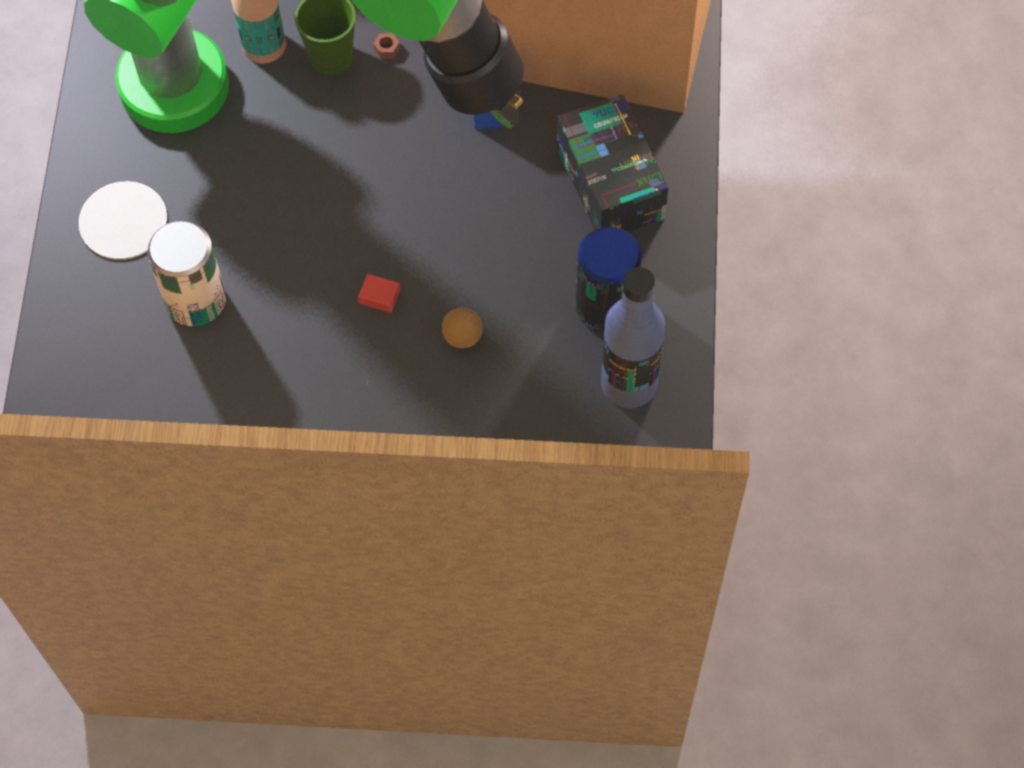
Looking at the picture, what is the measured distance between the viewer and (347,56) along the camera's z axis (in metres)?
2.344

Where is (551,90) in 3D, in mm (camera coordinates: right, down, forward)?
(45, -334, 2356)

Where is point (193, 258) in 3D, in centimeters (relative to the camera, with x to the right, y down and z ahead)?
(-32.8, -12.9, 213.0)

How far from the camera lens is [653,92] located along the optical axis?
231.9 centimetres

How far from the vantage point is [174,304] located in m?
2.188

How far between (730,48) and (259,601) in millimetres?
1291

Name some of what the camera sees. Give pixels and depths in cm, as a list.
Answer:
- nut (386,40): 237.9 cm
- can (603,273): 211.8 cm

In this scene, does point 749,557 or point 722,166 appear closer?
point 749,557

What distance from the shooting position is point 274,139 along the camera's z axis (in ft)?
7.650

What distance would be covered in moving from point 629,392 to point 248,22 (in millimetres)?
603

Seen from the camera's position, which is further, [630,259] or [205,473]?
[630,259]

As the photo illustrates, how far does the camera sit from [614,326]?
205.6 centimetres

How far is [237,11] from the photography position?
2.295m

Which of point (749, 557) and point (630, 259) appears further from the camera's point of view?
point (749, 557)

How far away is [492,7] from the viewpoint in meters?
2.245

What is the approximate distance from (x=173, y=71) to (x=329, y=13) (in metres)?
0.195

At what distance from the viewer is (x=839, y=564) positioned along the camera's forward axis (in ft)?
9.021

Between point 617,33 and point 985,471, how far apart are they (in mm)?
922
